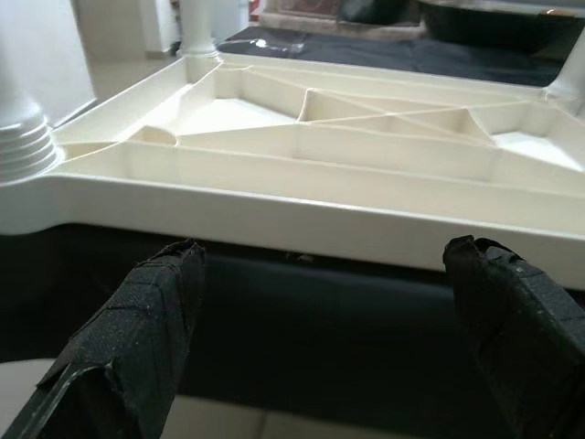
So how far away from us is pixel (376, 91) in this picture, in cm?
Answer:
38.5 cm
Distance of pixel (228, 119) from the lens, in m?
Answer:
0.354 m
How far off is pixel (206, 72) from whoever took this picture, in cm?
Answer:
42.1 cm
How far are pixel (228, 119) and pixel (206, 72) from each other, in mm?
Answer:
106 mm
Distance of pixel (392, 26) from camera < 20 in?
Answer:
no
